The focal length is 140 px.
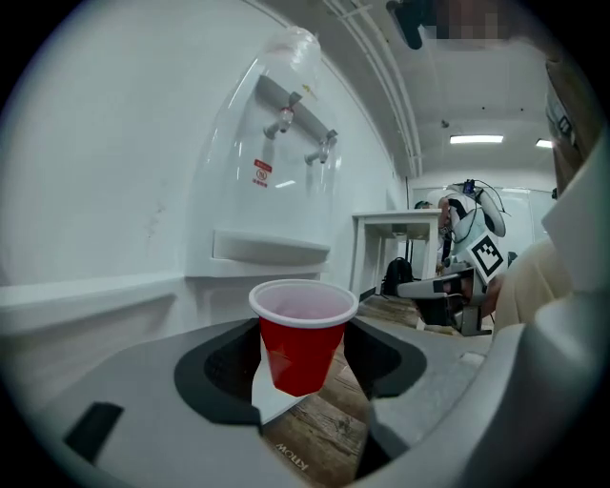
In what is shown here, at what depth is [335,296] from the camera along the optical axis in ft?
0.357

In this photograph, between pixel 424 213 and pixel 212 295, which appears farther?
pixel 424 213

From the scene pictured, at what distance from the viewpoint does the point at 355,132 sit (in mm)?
1170

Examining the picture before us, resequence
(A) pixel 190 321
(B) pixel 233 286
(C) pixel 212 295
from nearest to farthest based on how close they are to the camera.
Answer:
1. (A) pixel 190 321
2. (C) pixel 212 295
3. (B) pixel 233 286

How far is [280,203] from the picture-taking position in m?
0.257

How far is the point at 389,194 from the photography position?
6.938 ft

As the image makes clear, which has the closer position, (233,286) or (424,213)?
(233,286)

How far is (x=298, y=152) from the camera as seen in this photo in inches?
11.21

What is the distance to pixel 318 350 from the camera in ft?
0.267

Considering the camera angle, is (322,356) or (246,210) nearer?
(322,356)

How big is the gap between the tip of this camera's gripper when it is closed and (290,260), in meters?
0.124

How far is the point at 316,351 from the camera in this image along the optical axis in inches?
3.20

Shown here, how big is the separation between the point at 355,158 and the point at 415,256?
278.6cm

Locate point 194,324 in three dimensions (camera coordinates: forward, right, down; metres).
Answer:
(0.148, -0.145, 0.107)

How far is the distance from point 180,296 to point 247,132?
0.253 metres

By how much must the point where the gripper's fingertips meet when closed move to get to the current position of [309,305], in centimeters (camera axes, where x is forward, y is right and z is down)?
(0.5, -0.4, -0.1)

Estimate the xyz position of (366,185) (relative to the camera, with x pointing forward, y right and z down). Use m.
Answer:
(1.319, 0.613, -0.584)

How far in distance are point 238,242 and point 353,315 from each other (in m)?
0.143

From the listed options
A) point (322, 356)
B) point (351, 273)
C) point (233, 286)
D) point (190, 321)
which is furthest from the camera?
point (351, 273)

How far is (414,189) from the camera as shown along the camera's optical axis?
129.32 inches

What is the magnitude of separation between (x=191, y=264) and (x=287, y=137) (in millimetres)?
288

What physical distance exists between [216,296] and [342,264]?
2.910 feet

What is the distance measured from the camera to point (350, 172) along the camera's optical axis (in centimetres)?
105.3

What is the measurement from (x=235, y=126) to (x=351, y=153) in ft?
3.933

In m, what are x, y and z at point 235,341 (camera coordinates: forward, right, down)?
(0.070, -0.040, 0.057)

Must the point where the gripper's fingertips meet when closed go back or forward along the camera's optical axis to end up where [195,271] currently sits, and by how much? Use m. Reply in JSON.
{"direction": "forward", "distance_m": 0.028}

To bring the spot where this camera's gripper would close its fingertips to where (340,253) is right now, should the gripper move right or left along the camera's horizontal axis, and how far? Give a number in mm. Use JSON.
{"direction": "right", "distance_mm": 234}
